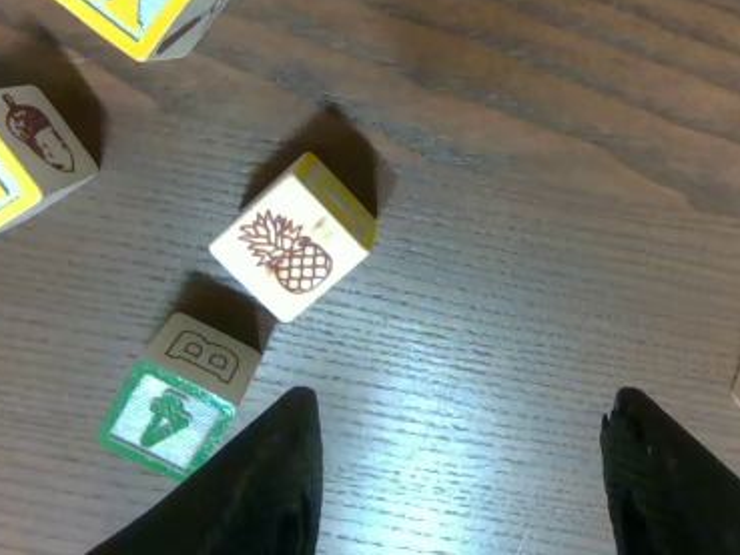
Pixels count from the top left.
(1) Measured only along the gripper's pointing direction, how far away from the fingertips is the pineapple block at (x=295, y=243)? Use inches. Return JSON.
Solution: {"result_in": 2.8}
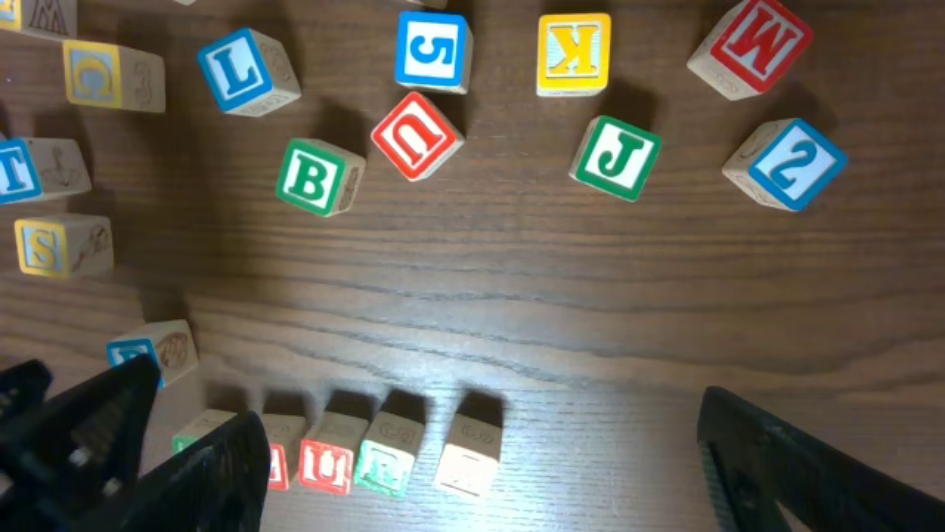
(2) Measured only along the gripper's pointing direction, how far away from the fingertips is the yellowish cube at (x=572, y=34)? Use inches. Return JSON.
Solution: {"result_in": 6.0}
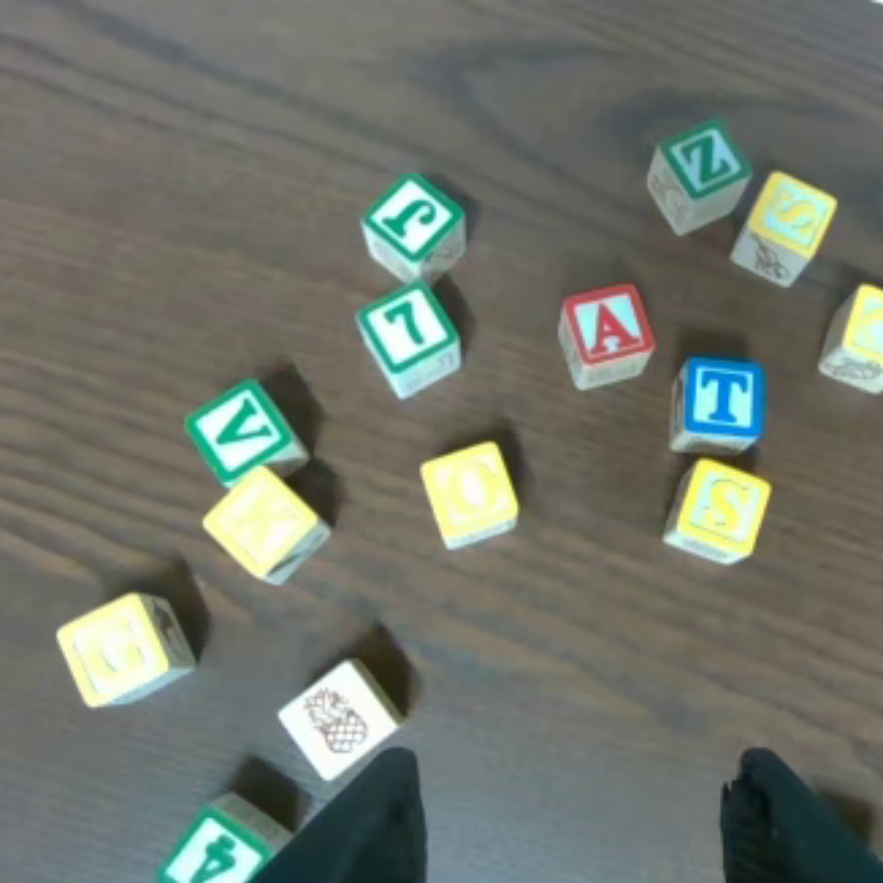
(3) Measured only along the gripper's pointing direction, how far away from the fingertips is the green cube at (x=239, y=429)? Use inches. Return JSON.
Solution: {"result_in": 8.9}
